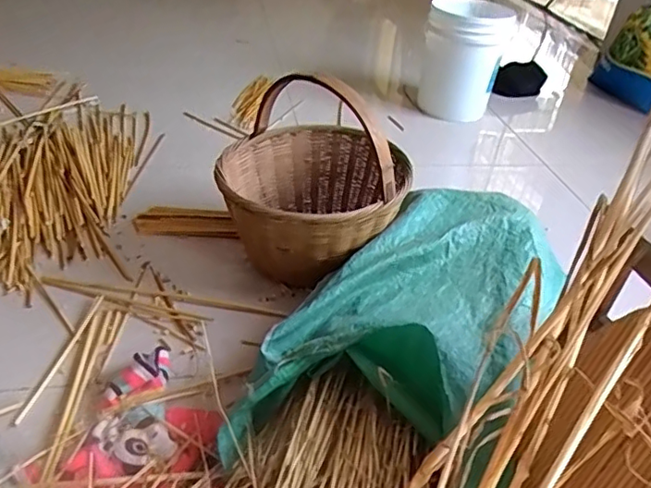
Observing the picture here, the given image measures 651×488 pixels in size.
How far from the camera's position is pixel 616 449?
661 mm

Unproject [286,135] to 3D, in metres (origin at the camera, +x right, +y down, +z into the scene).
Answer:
(-0.097, -0.267, 1.381)

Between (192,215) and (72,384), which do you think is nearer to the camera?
(72,384)

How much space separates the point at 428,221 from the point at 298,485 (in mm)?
646

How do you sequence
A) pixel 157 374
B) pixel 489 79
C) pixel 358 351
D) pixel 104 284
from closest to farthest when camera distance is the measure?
pixel 358 351 < pixel 157 374 < pixel 104 284 < pixel 489 79

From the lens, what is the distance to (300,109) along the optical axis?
2028 mm

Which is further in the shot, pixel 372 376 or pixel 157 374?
pixel 157 374

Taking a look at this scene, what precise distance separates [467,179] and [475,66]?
423mm

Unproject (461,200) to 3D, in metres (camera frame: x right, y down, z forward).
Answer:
(0.309, -0.099, 1.270)

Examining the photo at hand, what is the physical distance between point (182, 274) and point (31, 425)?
480mm

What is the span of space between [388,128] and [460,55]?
386 millimetres

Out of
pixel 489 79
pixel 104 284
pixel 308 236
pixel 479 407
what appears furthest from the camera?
pixel 489 79

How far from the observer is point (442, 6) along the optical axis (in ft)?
6.497

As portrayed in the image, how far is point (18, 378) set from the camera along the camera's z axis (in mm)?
1011

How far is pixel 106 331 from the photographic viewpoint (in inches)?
43.70

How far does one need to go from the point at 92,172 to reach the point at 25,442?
823mm

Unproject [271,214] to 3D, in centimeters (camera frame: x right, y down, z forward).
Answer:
(-10.4, -5.6, 107.6)

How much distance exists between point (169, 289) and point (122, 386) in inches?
12.04

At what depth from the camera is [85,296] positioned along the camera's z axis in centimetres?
120.1

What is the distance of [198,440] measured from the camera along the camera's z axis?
0.906m

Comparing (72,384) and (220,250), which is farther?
(220,250)

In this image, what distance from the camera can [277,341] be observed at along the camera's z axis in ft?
3.223

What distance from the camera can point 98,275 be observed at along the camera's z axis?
4.097 feet
